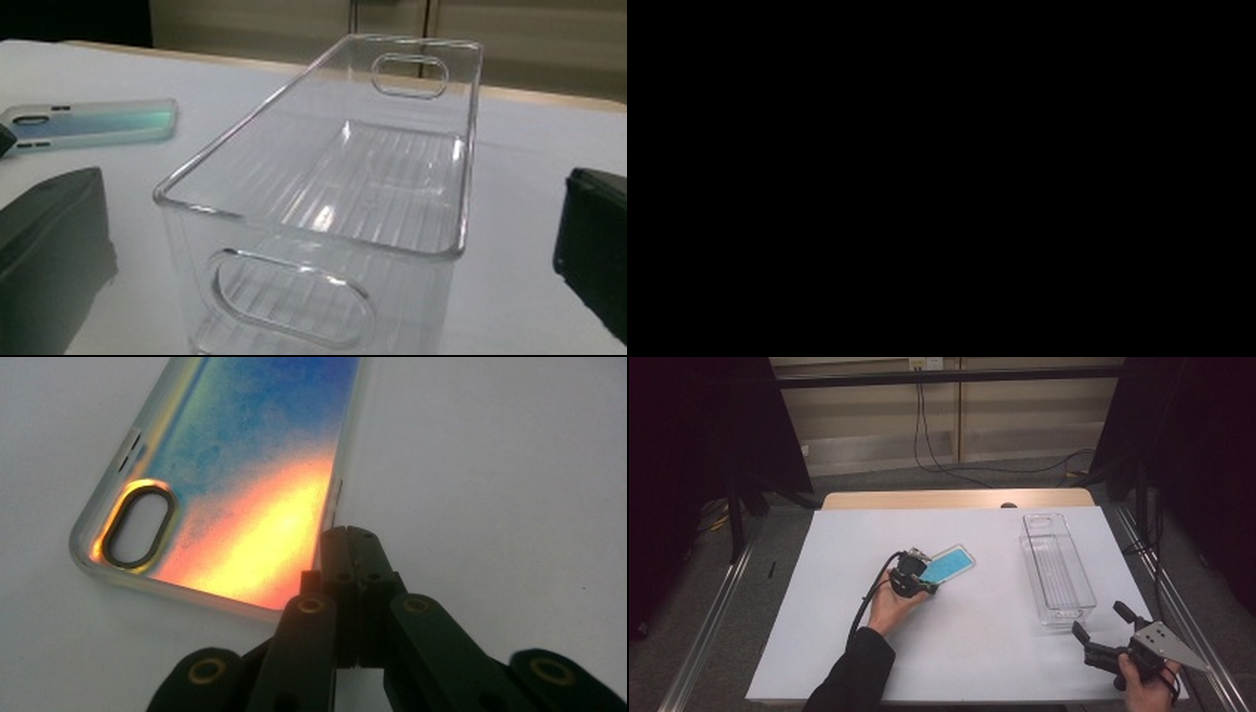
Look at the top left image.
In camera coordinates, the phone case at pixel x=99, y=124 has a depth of 15.0 inches.
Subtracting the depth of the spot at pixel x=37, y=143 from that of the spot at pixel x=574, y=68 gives 42.4 inches.
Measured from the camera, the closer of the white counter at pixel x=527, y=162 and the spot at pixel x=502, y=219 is the spot at pixel x=502, y=219.
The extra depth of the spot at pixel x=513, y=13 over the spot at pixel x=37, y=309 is 52.2 inches.
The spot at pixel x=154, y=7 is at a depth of 68.1 inches.
